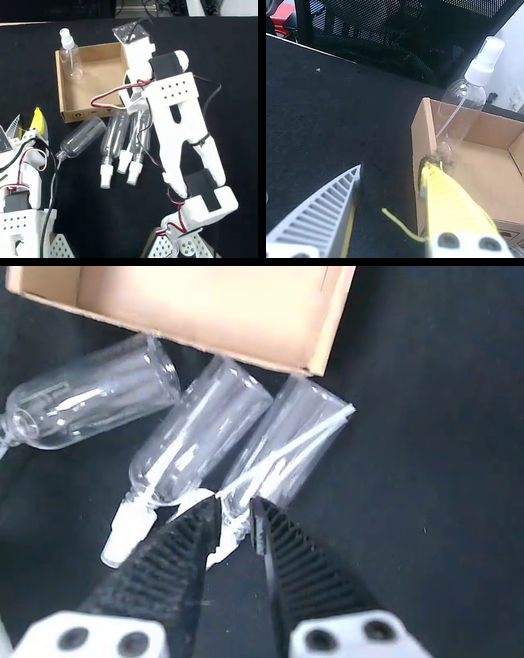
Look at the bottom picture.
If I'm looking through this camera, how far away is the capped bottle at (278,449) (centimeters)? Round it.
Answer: It's about 23 cm away.
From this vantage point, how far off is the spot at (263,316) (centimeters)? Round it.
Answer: Somewhere near 22 cm.
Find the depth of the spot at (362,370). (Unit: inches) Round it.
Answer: Approximately 9 in.
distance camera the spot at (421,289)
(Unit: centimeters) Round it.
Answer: Its depth is about 22 cm.
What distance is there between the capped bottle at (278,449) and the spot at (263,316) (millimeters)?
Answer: They're about 81 mm apart.
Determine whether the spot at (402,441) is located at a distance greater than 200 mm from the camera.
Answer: yes
